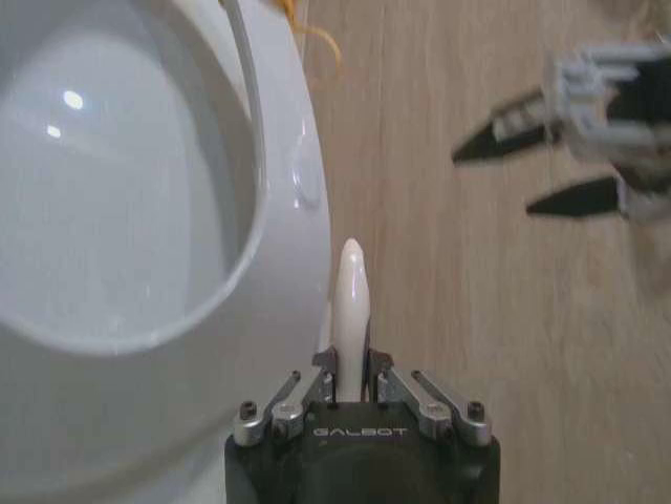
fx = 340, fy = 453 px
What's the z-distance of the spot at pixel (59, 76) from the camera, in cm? 27 cm
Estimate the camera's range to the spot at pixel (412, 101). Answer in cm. 67 cm
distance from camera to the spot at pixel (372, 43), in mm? 769 mm
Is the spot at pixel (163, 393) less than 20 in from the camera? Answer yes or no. yes
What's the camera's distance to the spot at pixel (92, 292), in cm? 26 cm
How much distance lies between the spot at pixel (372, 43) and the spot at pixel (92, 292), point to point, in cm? 69 cm
